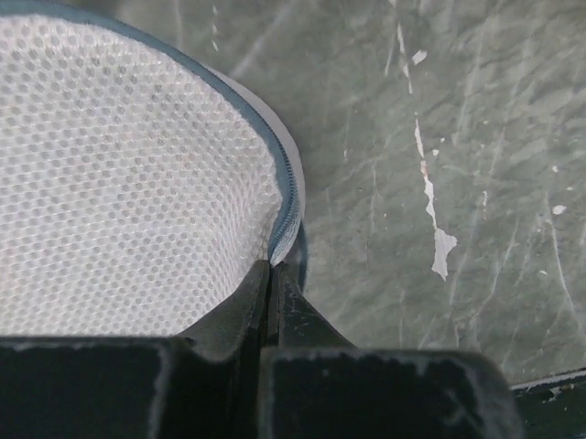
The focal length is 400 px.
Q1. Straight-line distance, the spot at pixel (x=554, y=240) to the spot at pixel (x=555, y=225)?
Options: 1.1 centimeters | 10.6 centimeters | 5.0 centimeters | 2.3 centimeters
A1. 1.1 centimeters

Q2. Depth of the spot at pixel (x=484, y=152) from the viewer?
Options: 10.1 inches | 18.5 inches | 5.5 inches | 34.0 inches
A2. 10.1 inches

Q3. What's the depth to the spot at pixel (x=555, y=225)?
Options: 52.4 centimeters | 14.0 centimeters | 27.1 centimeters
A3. 27.1 centimeters

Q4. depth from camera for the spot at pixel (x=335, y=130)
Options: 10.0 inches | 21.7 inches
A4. 10.0 inches

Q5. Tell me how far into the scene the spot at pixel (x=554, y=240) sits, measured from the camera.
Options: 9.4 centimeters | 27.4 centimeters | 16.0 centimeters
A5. 27.4 centimeters

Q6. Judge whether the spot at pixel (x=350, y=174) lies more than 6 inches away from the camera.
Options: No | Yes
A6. Yes

